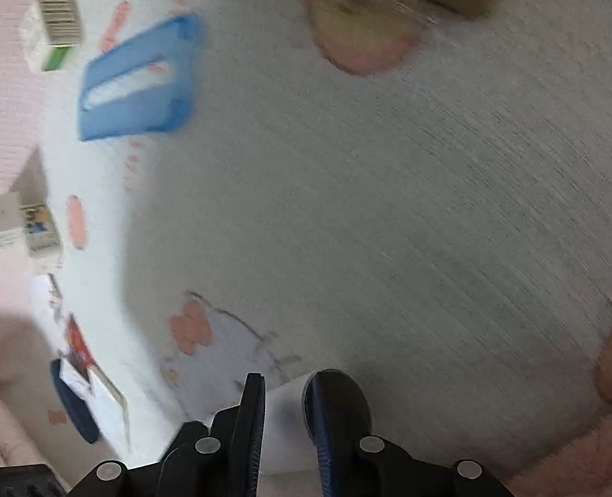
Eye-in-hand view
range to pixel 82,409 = 34.1 cm
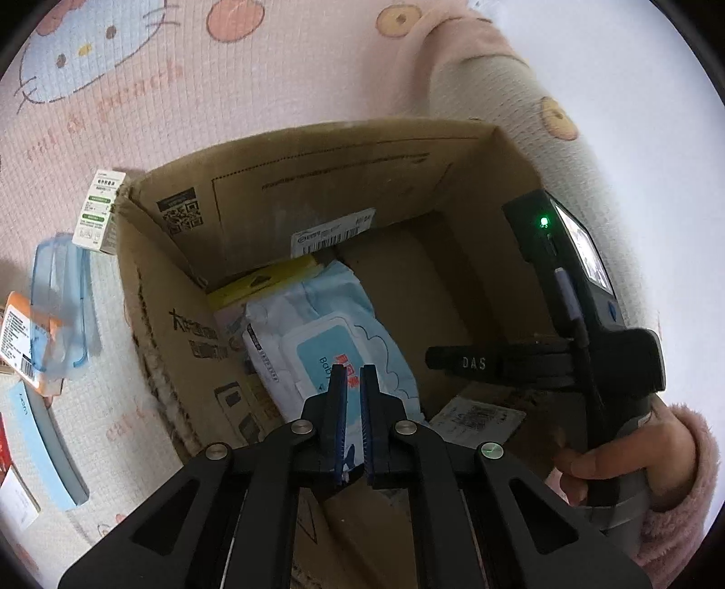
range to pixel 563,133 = 18.4 cm
